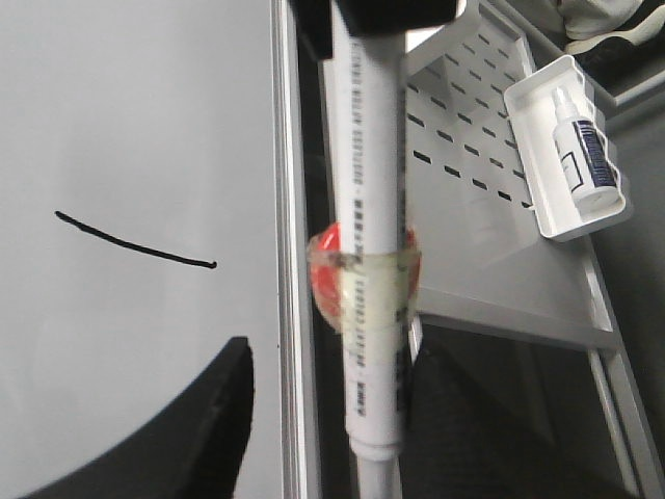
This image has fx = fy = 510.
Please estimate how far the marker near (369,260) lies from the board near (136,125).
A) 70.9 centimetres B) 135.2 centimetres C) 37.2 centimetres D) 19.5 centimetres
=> D) 19.5 centimetres
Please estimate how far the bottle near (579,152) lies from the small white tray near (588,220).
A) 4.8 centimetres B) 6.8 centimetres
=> B) 6.8 centimetres
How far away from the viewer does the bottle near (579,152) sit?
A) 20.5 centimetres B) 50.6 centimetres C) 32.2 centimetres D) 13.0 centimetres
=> B) 50.6 centimetres
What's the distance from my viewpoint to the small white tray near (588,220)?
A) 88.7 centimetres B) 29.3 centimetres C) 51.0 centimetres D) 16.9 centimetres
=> C) 51.0 centimetres
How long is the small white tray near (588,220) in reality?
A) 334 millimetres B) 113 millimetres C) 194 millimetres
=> C) 194 millimetres
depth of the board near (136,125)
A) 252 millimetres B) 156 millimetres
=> A) 252 millimetres
